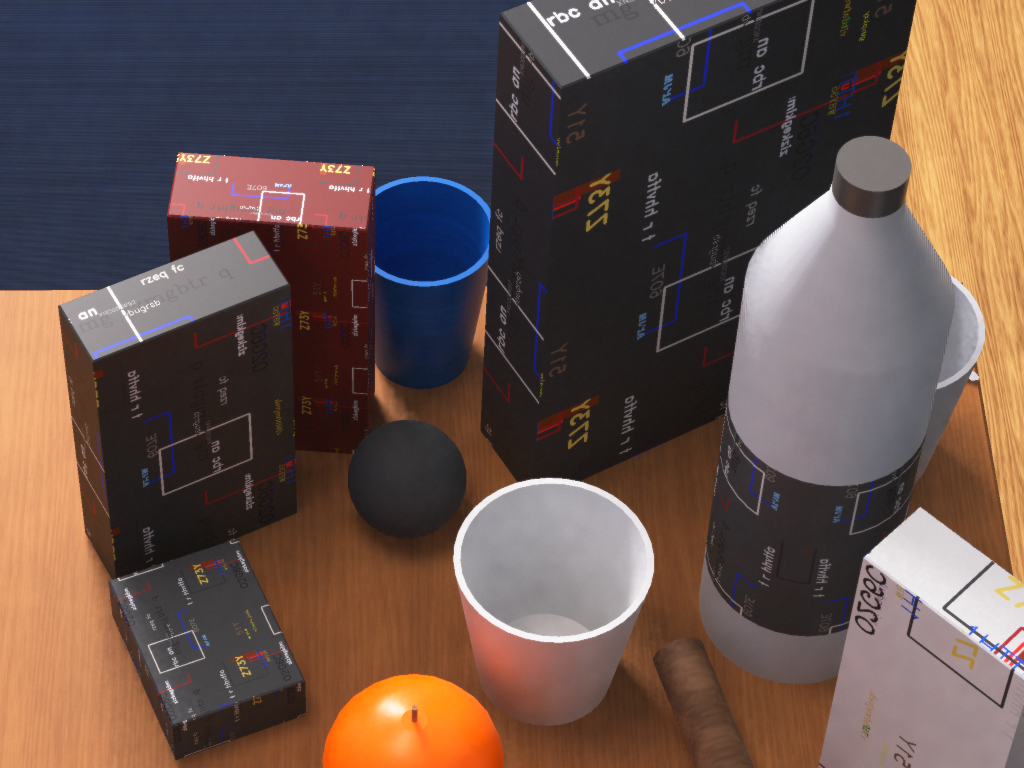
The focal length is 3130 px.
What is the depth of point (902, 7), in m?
1.382
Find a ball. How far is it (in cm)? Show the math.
Location: (407, 479)
Edge pixels: (407, 420), (407, 538)
Size in pixels = 538 - 420 = 118 px
Physical size ≈ 5.6 cm
Distance from the camera = focal length × physical size / size in pixels = 3130 × 5.6 / 118 = 148.5 cm
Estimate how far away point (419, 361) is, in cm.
153.9
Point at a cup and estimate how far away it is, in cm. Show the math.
Location: (554, 588)
Edge pixels: (495, 705), (585, 483)
Size in pixels = √((585 - 495)² + (705 - 483)²) = 240 px
Physical size ≈ 11.3 cm
Distance from the camera = focal length × physical size / size in pixels = 3130 × 11.3 / 240 = 147.4 cm
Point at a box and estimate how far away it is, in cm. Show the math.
Location: (183, 405)
Edge pixels: (71, 418), (293, 392)
Size in pixels = √((293 - 71)² + (418 - 392)²) = 224 px
Physical size ≈ 10.2 cm
Distance from the camera = focal length × physical size / size in pixels = 3130 × 10.2 / 224 = 142.5 cm
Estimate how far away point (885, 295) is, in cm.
126.6
